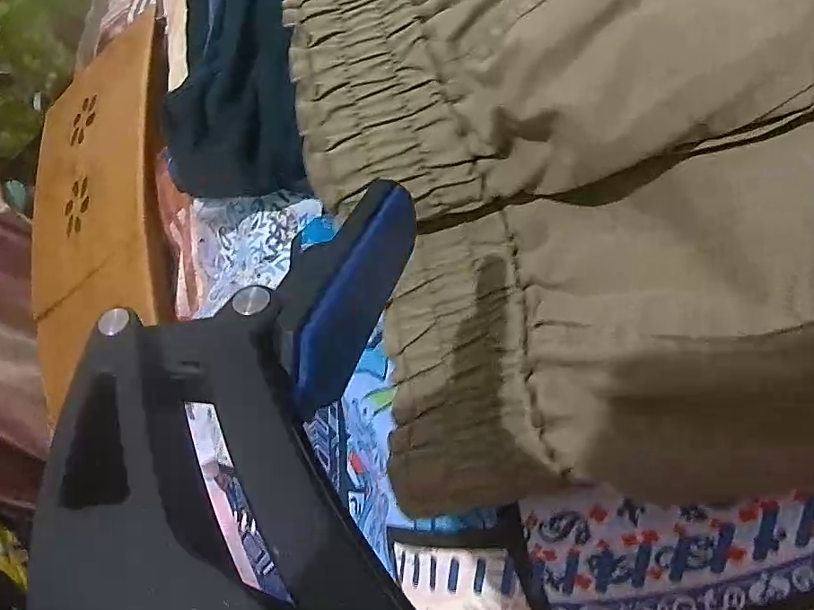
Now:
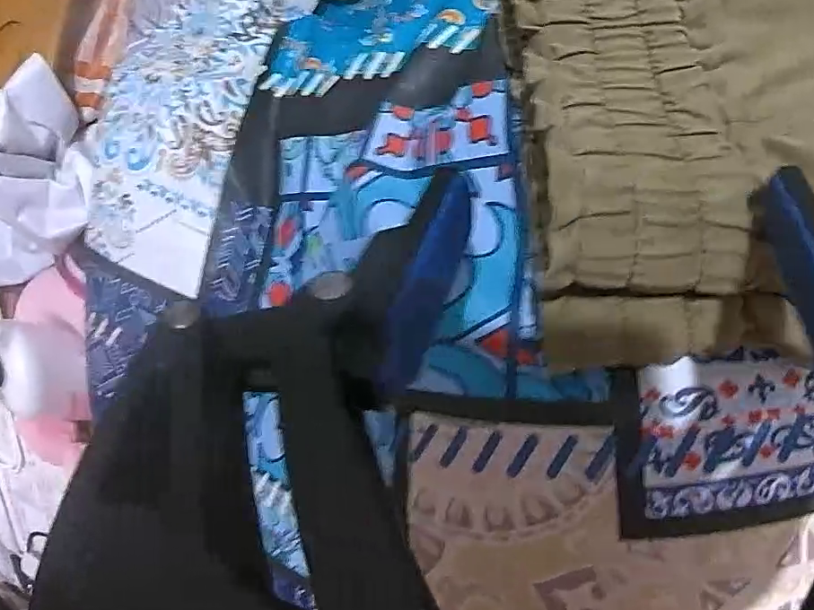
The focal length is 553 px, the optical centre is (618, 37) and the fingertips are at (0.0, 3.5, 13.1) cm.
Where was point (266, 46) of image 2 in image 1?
[288, 258]
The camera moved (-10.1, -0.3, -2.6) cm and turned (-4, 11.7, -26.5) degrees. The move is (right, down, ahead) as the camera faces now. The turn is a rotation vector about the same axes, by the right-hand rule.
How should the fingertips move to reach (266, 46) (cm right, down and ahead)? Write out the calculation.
Match in image 1: (288, 258)
Lens distortion: too large to triangulate
Depth ~ 26.3 cm
Right of the camera ~ -19.6 cm
Down from the camera ~ 0.5 cm
From the fingertips = (right, down, depth) - fingertips = (-19.6, 0.5, 26.3) - (0.0, 3.5, 13.1) = (-19.6, -3.0, 13.2) cm
Is that point where the fingertips would close? no
